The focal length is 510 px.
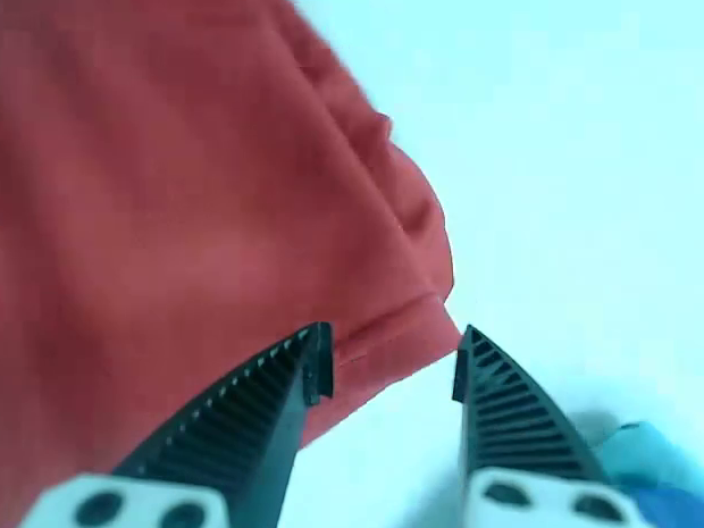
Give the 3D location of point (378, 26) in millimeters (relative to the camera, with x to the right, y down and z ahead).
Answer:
(9, -79, 172)

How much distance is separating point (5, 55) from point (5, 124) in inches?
0.81

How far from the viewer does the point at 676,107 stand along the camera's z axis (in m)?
0.20

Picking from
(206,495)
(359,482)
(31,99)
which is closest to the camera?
(206,495)

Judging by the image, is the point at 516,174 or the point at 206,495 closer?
the point at 206,495

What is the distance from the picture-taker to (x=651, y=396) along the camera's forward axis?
0.21 metres

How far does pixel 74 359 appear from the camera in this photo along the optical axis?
0.558 feet

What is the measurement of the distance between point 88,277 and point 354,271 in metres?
0.09

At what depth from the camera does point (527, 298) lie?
19.1 centimetres

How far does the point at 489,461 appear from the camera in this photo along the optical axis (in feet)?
0.27

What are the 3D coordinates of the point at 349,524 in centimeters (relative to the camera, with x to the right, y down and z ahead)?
(-0.1, 9.7, 19.1)

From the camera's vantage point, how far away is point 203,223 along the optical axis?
0.561 ft

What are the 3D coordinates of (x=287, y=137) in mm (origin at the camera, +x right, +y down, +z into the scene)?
(-21, -42, 171)

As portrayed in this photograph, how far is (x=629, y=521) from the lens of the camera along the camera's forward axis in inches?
2.79

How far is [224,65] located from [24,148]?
6.6 cm

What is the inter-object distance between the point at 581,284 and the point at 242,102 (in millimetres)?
140

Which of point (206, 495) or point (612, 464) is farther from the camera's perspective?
point (612, 464)

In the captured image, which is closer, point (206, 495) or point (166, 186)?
point (206, 495)

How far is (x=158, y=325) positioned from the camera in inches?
6.76

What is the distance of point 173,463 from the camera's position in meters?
0.08

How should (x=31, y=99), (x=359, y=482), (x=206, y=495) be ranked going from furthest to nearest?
(x=359, y=482), (x=31, y=99), (x=206, y=495)
